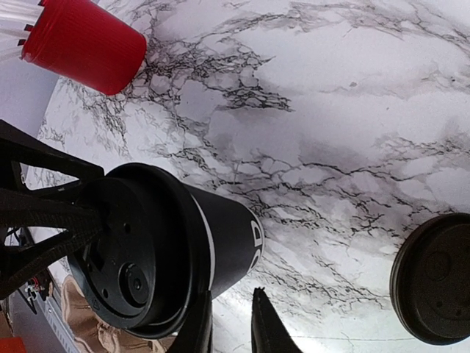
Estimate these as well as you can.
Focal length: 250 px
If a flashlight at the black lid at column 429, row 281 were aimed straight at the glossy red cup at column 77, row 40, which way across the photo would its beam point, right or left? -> Left.
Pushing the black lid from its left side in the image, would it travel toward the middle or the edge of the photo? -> The edge.
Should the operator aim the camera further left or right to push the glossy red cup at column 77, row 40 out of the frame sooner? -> Right.
